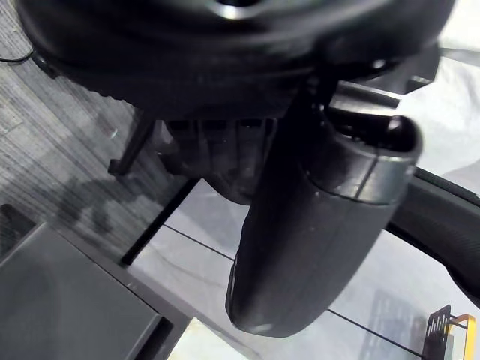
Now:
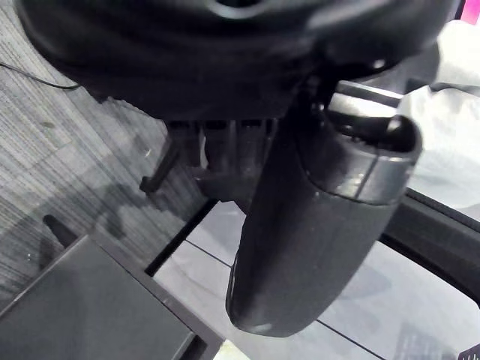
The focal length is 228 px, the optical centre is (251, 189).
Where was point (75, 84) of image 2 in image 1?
[21, 57]
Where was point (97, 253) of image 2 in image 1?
[56, 241]
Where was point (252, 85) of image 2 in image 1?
on the gripper
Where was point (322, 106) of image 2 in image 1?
on the gripper
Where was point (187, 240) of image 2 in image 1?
[165, 225]
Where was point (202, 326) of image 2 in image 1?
[169, 307]
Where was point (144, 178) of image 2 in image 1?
[112, 161]
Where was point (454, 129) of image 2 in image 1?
[425, 94]
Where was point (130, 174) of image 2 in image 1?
[95, 157]
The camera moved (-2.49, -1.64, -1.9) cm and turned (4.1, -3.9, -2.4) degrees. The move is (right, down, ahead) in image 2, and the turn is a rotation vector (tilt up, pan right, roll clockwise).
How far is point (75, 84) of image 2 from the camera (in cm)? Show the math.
In image 1: (21, 57)
Lens distortion: too large to triangulate
Estimated depth ≈ 60.4 cm
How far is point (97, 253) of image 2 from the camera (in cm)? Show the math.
In image 1: (56, 241)
Lens distortion: small
With the camera's turn undone = (56, 241) rotated by (-4.1, 3.9, 2.4) degrees = (76, 247)
Parallax in x = 76 - 97 = -21 px
Pixels from centre = 76 - 251 = -175 px
Depth = (focal length * move right - pixels from centre * move ahead) / parallax = (228 * (-2.49) - (-175) * (-1.9)) / (-21) = (-567.72 - 332.5) / (-21) = -900.22 / (-21) = 42.9 cm
